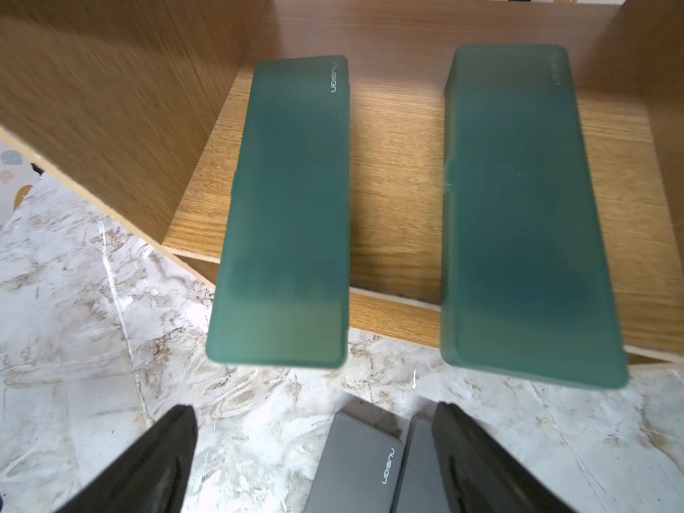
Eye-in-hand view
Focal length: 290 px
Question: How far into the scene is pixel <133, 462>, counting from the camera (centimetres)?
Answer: 6.5 cm from the camera.

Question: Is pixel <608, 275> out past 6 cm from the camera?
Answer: Yes.

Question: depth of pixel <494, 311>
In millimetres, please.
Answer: Around 138 mm.

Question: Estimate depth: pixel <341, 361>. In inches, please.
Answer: 5.3 in from the camera.

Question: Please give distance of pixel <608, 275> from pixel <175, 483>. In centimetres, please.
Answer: approx 18.8 cm

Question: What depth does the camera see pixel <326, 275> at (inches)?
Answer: It's 5.7 in away.

